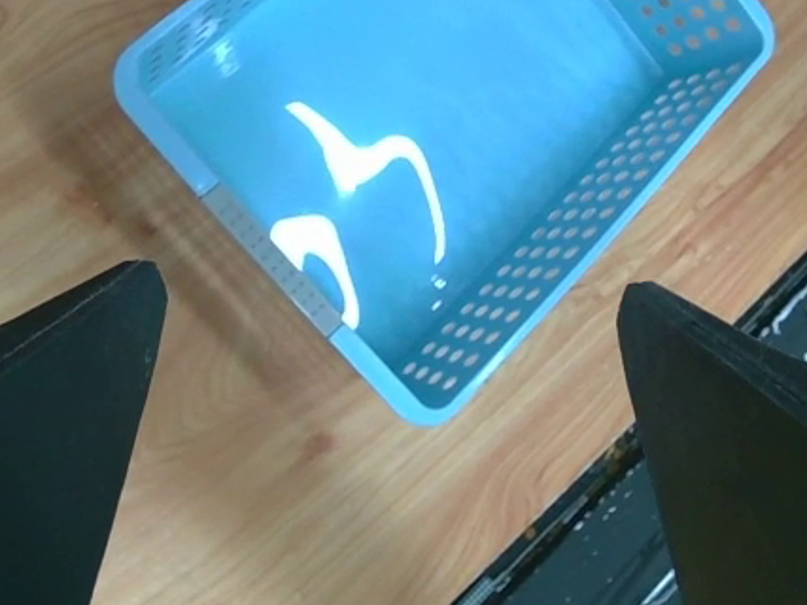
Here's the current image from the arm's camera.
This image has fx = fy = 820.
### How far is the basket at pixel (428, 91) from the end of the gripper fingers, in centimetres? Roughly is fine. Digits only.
32

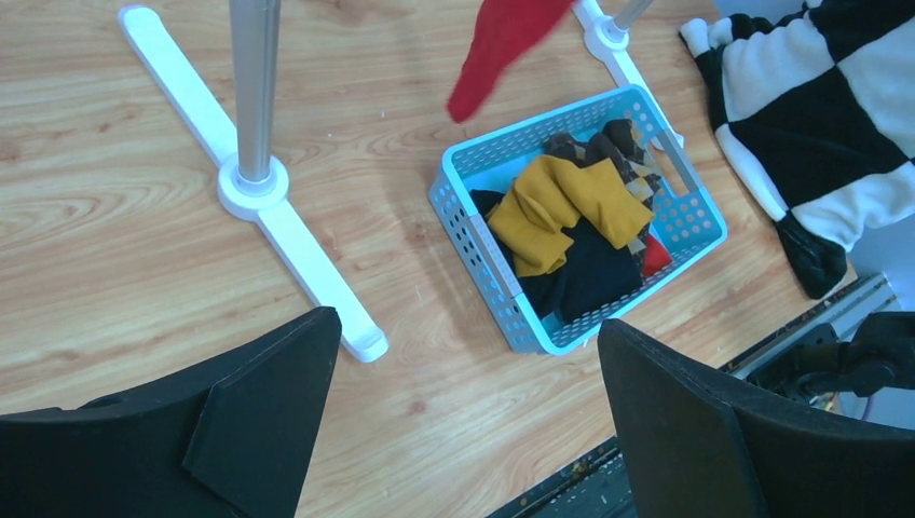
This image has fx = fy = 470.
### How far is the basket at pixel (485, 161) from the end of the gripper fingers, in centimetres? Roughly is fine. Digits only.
37

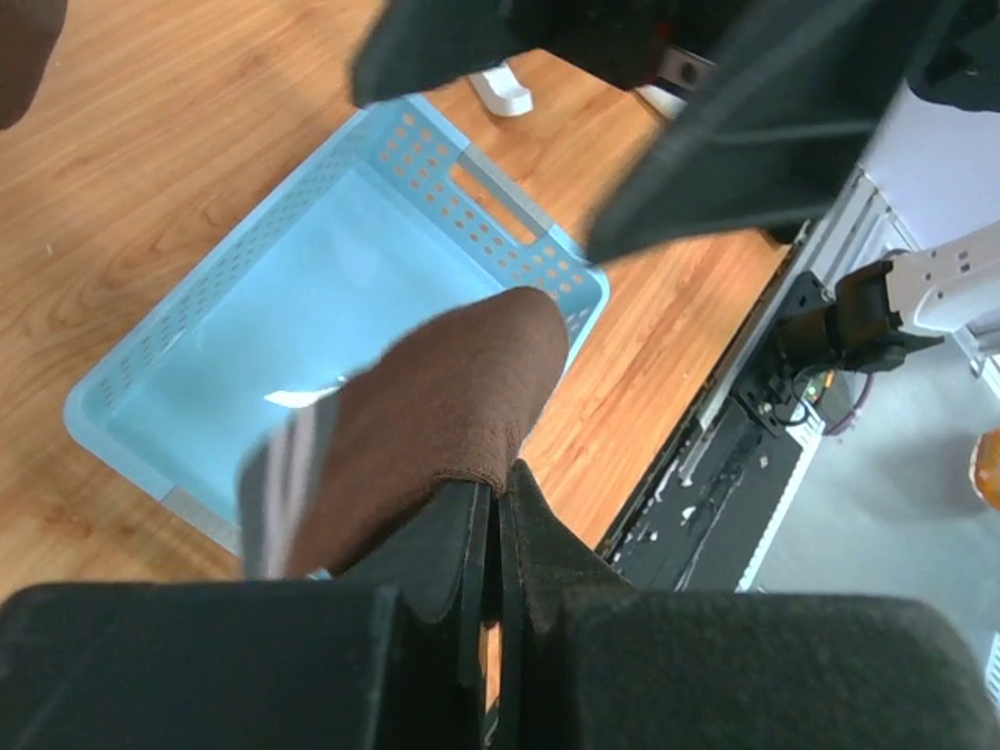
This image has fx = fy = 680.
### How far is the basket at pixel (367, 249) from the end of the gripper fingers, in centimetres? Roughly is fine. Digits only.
38

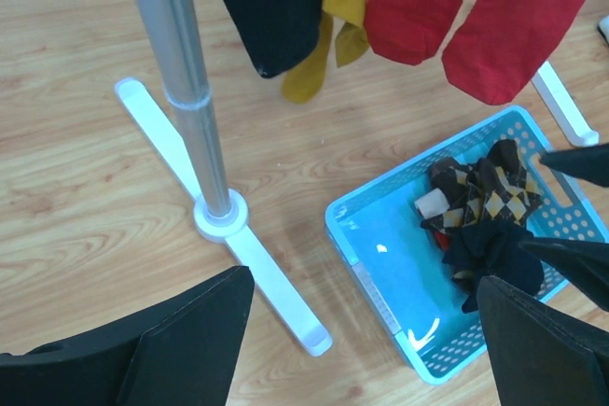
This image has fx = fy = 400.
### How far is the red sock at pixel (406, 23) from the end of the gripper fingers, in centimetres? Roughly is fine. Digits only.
26

